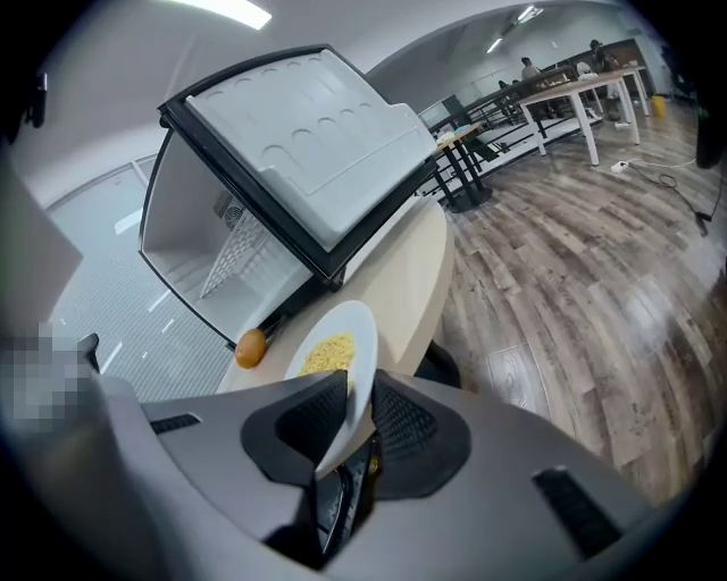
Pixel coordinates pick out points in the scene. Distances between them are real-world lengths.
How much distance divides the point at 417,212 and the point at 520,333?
77.3 centimetres

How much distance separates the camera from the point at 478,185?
1.763m

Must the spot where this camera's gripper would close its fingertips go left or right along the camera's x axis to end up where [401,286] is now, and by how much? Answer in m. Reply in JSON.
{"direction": "right", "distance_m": 0.048}

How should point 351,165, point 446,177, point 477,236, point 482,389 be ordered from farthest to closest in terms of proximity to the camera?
point 446,177, point 477,236, point 482,389, point 351,165

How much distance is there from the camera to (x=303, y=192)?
0.643 ft

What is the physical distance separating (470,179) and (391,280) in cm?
276.5

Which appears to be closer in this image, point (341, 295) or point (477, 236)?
point (341, 295)

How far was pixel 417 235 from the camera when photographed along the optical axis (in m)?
0.247

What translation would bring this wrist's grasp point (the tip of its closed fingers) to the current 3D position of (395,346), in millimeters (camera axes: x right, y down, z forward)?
(32, -7, 23)

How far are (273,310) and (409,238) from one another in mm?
323

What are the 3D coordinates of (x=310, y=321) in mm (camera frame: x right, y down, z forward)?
(-92, 60, 291)

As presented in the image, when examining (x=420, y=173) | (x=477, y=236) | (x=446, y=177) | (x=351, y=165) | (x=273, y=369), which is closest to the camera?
(x=351, y=165)

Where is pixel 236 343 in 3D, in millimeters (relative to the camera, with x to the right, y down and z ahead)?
(-380, 168, 435)

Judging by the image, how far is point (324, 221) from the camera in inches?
8.32

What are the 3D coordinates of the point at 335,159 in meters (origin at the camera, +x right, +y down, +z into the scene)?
(-0.046, -0.215, 0.247)

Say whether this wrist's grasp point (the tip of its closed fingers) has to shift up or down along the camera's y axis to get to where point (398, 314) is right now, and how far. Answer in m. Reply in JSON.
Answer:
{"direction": "up", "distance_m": 0.028}

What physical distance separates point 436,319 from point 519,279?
1.052m

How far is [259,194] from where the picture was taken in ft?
0.671

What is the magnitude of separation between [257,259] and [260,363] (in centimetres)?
35.1

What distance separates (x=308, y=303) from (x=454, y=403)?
0.344m

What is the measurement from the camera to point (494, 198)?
1.483m

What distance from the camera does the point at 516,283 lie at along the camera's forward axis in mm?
789

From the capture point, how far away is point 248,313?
0.512 m

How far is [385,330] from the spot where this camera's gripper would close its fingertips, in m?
0.054

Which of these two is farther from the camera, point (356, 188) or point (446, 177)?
point (446, 177)

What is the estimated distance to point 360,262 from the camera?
0.328 metres
